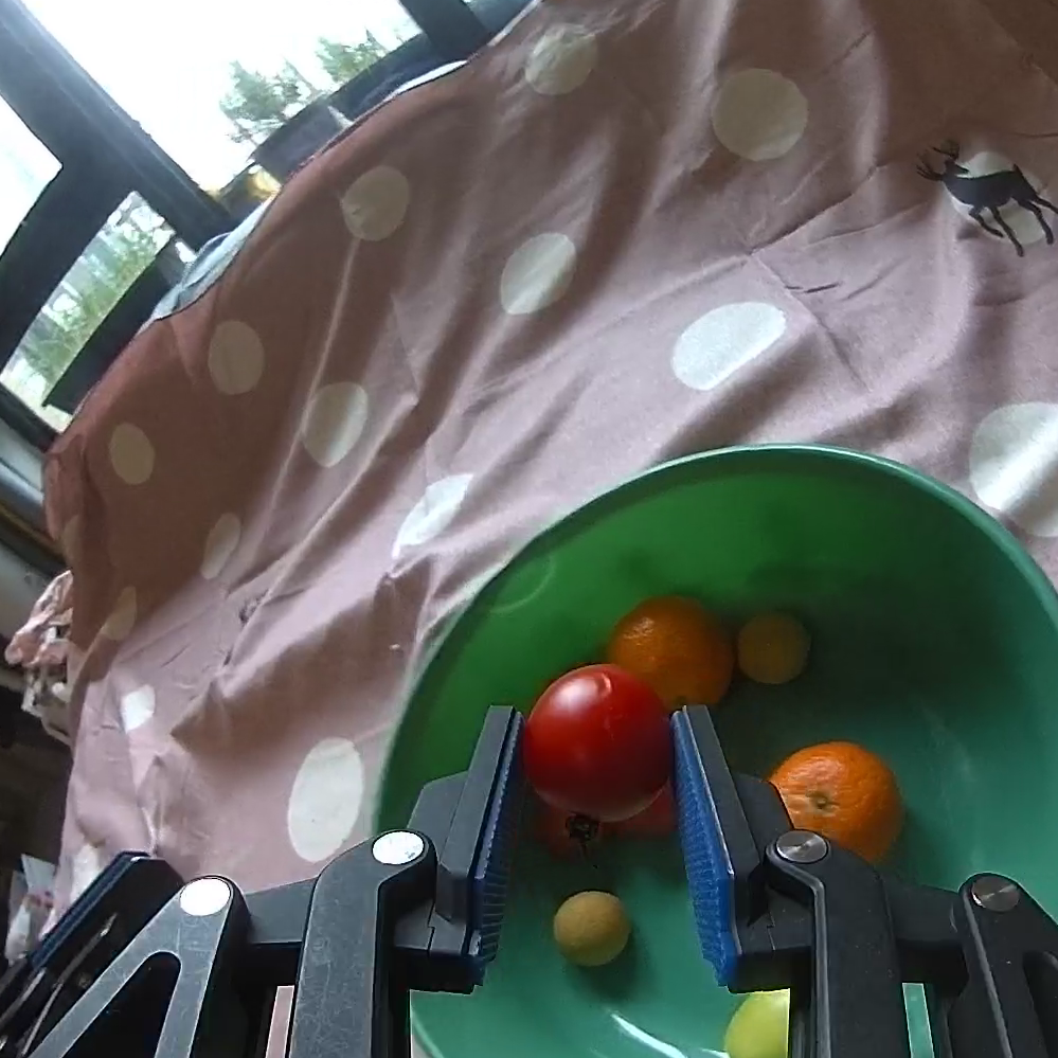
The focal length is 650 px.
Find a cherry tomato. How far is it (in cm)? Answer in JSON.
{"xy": [598, 737], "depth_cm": 11.1}
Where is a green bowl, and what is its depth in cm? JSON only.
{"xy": [951, 661], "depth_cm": 18.1}
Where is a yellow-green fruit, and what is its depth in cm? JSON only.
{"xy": [592, 928], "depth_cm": 19.4}
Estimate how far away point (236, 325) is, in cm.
52.3
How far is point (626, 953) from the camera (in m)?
0.198
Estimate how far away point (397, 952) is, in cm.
6.6
